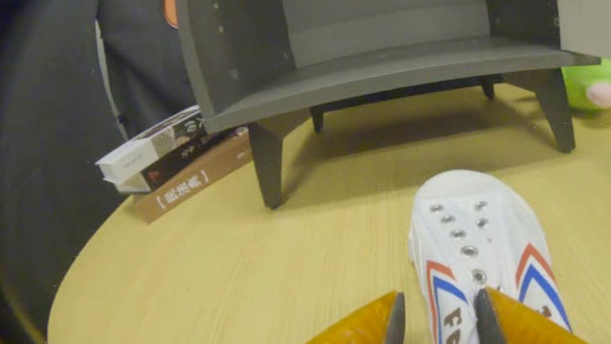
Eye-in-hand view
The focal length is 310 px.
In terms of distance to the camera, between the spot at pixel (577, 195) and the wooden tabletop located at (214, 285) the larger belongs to the wooden tabletop located at (214, 285).
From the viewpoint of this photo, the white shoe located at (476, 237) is 0.162 m away.
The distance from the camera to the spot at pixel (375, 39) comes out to 0.440 m.
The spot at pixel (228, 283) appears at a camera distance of 0.273 m.
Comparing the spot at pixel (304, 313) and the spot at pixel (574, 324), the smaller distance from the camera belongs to the spot at pixel (574, 324).
